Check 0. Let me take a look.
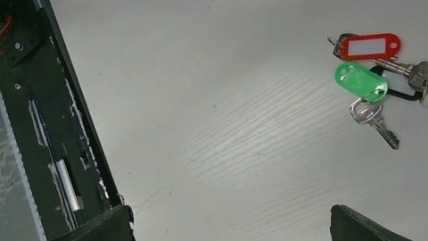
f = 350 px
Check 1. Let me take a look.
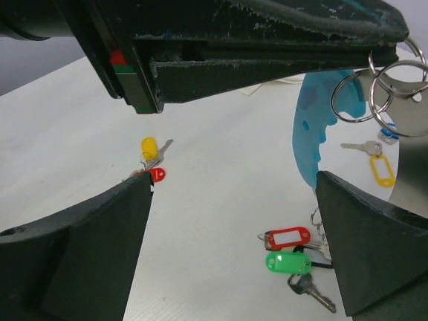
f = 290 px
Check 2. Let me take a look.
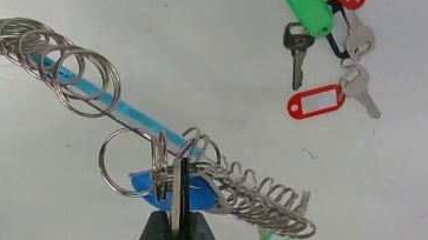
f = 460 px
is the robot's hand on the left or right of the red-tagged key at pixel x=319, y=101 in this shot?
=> left
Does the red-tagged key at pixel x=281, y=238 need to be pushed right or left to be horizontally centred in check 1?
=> left
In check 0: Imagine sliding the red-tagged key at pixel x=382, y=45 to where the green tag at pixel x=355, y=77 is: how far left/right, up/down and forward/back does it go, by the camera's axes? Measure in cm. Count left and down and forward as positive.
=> (2.2, 2.6, 0.6)
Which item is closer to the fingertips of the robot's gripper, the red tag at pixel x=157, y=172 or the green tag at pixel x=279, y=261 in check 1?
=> green tag
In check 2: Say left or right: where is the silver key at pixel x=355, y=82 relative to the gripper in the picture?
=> right
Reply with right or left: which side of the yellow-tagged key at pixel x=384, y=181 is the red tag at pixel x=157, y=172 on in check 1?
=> left
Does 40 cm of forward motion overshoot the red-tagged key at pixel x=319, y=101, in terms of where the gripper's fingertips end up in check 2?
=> yes
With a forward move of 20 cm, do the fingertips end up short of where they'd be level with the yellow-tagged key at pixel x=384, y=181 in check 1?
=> no
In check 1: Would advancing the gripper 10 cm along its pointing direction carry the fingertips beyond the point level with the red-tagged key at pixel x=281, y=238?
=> yes
